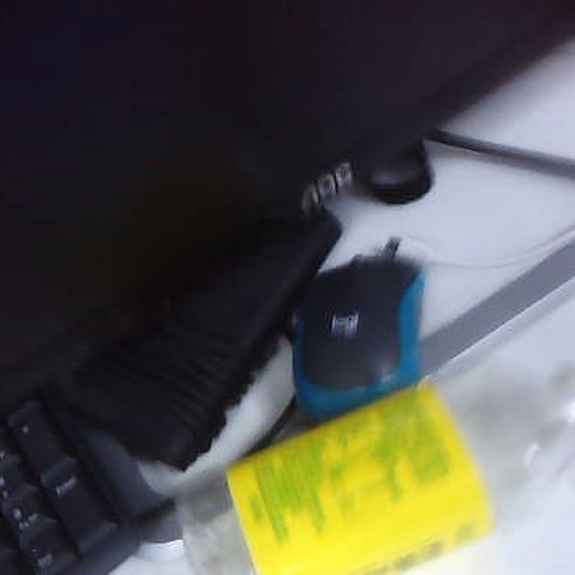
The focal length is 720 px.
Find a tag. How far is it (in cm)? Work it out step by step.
Pixel: (376, 491)
Edges: (248, 546), (468, 453)
Apparent size = √((468 - 248)² + (546 - 453)²) = 239 px
Actual size ≈ 8.1 cm
Distance from the camera = focal length × actual size / apparent size = 720 × 8.1 / 239 = 24.4 cm
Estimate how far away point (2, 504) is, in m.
0.301
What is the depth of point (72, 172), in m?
0.209
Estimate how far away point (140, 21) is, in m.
0.190
